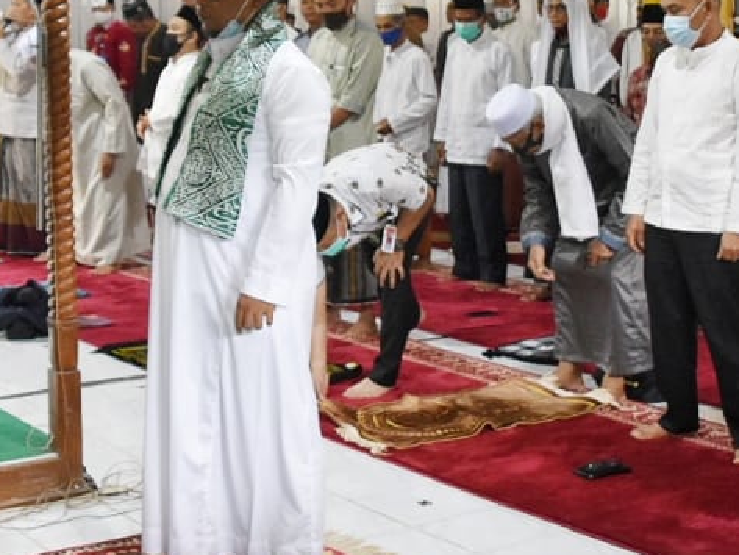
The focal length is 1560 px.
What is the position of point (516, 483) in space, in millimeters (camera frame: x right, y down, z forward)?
(435, 607, 4656)

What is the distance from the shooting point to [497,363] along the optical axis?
20.7 feet

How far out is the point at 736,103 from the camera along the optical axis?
15.3 feet

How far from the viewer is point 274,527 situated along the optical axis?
3.64 meters

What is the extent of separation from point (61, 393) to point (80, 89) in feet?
14.7

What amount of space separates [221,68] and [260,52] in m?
0.10

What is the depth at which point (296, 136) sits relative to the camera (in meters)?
3.51

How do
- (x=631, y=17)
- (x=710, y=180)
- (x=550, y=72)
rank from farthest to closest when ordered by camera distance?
(x=631, y=17), (x=550, y=72), (x=710, y=180)

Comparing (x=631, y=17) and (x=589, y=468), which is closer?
(x=589, y=468)

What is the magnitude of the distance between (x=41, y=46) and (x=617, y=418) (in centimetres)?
231

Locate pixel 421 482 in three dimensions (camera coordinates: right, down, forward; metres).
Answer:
(0.16, 0.61, 4.73)

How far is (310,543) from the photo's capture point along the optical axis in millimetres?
3624

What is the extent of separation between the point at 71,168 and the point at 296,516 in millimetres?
1439

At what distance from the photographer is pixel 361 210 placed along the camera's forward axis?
208 inches

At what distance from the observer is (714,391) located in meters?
5.83

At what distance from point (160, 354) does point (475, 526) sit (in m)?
1.12

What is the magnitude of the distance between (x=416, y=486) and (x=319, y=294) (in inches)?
35.3

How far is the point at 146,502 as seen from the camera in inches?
146

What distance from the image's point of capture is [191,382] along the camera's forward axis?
11.9ft

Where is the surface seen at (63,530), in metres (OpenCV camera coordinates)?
(-0.82, 0.68, 4.26)

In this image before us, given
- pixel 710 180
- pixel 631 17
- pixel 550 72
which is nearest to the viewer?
pixel 710 180
